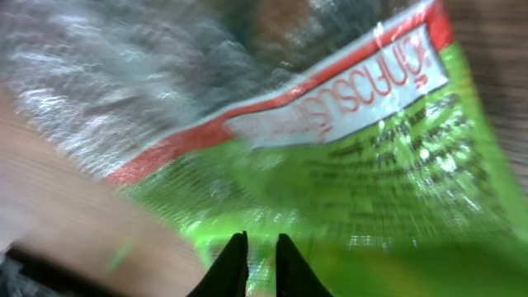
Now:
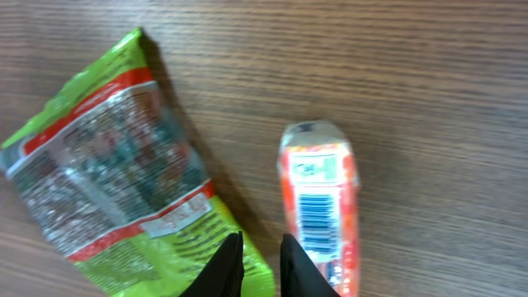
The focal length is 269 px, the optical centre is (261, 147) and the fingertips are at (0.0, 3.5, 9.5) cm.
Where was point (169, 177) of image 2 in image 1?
out of view
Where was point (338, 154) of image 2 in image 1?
out of view
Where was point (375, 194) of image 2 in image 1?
out of view
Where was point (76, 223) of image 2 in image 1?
[100, 123]
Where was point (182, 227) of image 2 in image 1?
[351, 130]
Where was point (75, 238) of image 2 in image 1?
[106, 149]
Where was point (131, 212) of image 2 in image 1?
[206, 93]
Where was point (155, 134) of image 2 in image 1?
out of view
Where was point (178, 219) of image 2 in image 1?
[340, 111]
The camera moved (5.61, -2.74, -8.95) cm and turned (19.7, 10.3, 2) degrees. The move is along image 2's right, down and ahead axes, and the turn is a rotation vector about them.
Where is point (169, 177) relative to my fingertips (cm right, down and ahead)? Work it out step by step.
Same point in image 1: out of view, so can't triangulate
Depth ≈ 14.9 cm
Right of the camera = (x - centre x) * depth / focal length = (169 - 261) * 14.9 / 269 = -5.1 cm
Down from the camera = (y - centre y) * depth / focal length = (177 - 147) * 14.9 / 269 = 1.7 cm
From the fingertips = (right, down, depth) - fingertips = (-5.1, 1.7, 14.9) - (0.0, 3.5, 9.5) = (-5.1, -1.8, 5.4) cm
Between the fingers? no
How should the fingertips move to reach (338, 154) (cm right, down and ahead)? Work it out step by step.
Same point in image 1: out of view, so can't triangulate
Depth ≈ 9.1 cm
Right of the camera = (x - centre x) * depth / focal length = (338 - 261) * 9.1 / 269 = 2.6 cm
Down from the camera = (y - centre y) * depth / focal length = (154 - 147) * 9.1 / 269 = 0.2 cm
From the fingertips = (right, down, depth) - fingertips = (2.6, 0.2, 9.1) - (0.0, 3.5, 9.5) = (2.6, -3.3, -0.4) cm
Between the fingers? no
